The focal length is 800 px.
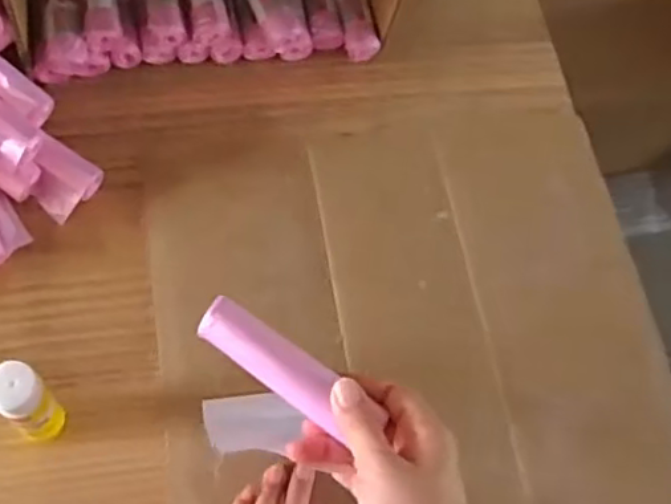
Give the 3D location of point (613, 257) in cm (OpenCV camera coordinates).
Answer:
(20.9, 0.3, 63.8)

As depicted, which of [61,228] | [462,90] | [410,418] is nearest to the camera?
[410,418]

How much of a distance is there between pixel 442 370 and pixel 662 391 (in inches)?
6.06

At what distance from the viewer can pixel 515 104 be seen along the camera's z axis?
65.3 centimetres

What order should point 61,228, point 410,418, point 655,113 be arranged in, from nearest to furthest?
point 410,418
point 61,228
point 655,113

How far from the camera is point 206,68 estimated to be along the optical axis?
657 millimetres

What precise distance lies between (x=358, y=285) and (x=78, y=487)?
242 millimetres

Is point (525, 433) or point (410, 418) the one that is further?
point (525, 433)

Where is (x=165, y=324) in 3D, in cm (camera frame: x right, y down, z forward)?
(-12.3, 5.2, 57.1)

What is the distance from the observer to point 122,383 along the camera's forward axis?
0.553 meters

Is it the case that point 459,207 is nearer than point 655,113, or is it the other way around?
point 459,207

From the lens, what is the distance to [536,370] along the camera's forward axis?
0.601 meters

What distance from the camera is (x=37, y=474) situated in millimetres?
518

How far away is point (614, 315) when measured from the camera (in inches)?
24.06

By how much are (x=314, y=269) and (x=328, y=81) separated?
16.6cm

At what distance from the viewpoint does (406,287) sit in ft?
1.999

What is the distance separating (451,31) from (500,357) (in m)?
0.282

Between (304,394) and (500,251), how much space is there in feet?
0.749

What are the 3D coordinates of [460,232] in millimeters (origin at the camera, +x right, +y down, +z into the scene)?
(95, -16, 632)

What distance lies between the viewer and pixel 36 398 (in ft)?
1.465

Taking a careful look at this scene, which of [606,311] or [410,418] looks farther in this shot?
[606,311]

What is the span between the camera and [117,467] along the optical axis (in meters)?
0.527

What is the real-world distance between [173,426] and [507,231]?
28.9 centimetres
